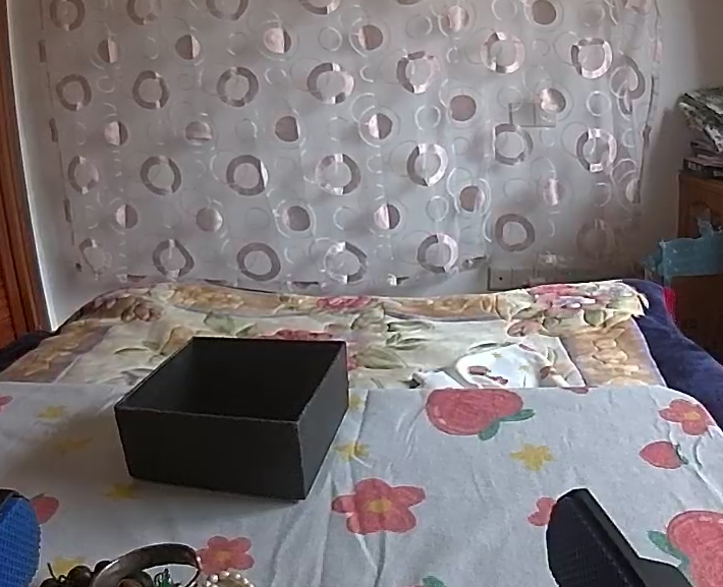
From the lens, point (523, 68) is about 2.01 meters away.
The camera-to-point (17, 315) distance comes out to 1.35 meters.
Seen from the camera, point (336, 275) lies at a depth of 2.27 meters.
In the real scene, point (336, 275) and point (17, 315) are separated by 1.19 meters, point to point.
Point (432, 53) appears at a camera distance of 2.03 meters.
